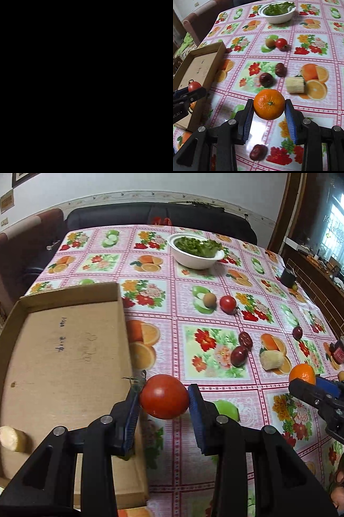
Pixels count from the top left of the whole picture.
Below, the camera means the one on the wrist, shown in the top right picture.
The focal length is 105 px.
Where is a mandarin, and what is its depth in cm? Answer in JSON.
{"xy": [269, 106], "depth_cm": 10.3}
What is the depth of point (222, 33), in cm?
44.3
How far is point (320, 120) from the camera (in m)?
0.151
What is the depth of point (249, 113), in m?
0.091
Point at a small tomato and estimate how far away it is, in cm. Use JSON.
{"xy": [281, 43], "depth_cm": 26.0}
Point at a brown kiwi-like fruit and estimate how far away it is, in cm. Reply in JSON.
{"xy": [269, 42], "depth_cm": 28.3}
